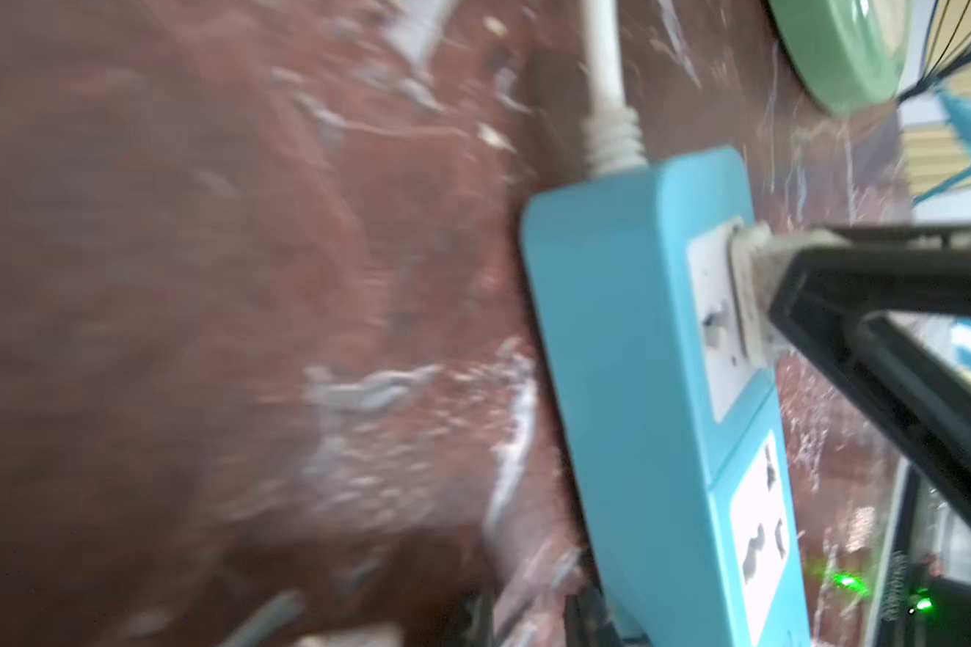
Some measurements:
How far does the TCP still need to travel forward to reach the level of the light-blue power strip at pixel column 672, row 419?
Moving straight along its axis, the tool tip reaches the level of the light-blue power strip at pixel column 672, row 419 after 1.5 centimeters.

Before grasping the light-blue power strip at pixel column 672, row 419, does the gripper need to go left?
no

